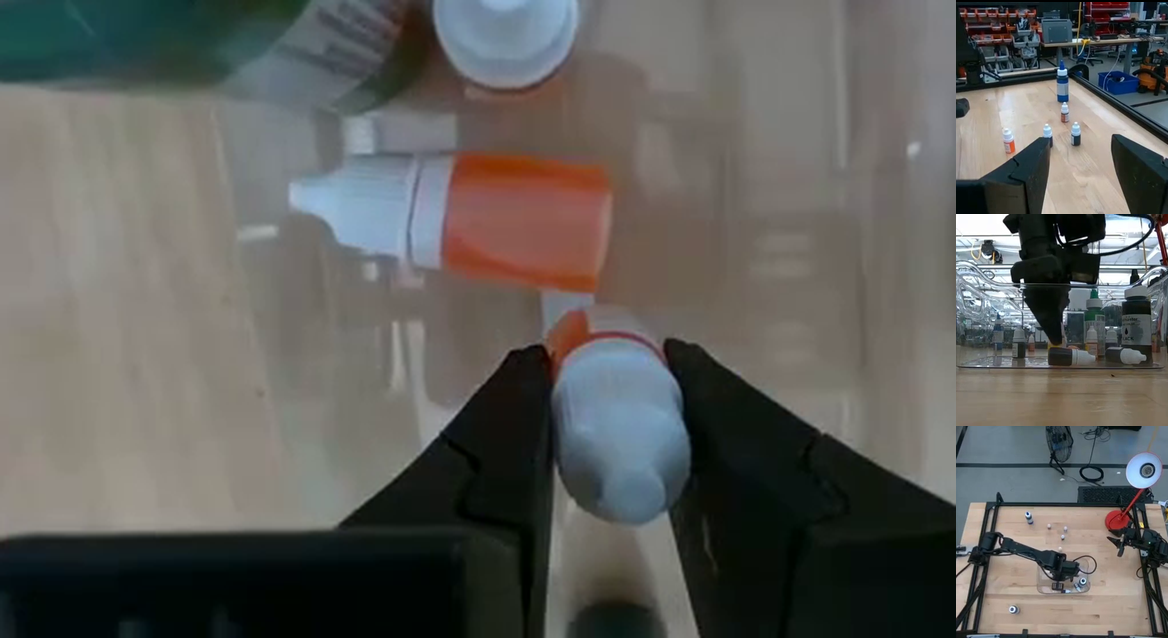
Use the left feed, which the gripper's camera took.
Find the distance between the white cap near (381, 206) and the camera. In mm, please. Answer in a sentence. In camera coordinates, the white cap near (381, 206) has a depth of 113 mm.
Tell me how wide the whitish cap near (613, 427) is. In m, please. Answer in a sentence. The whitish cap near (613, 427) is roughly 0.013 m across.
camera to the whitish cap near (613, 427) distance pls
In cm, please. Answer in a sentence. The camera sees the whitish cap near (613, 427) at a depth of 7.5 cm.
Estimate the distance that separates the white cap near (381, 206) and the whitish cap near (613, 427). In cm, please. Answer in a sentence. Measured in 3D, the distance from the white cap near (381, 206) to the whitish cap near (613, 427) is 5.5 cm.
